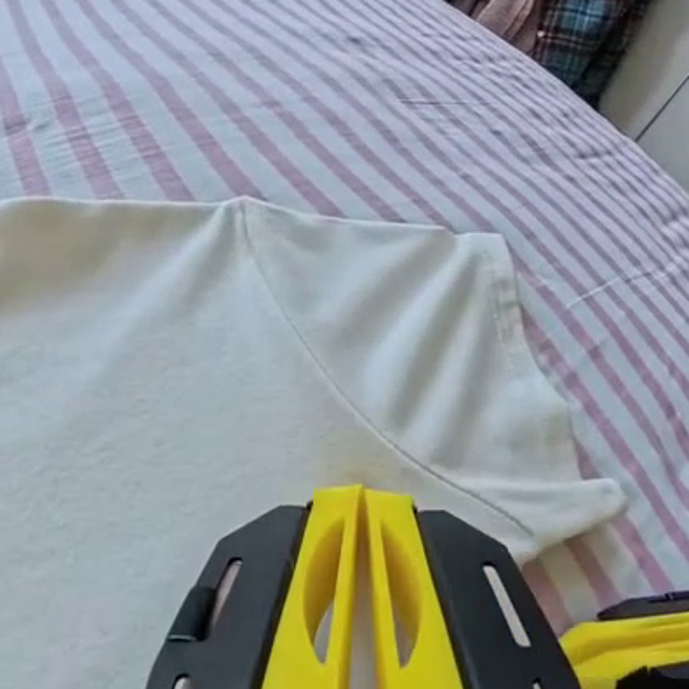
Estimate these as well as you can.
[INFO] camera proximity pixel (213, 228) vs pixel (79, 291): pixel (79, 291)
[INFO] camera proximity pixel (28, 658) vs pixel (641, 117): pixel (28, 658)
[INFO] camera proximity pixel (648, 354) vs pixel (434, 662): pixel (434, 662)
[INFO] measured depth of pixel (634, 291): 38.1 cm
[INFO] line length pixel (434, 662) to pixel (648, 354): 34.2 cm
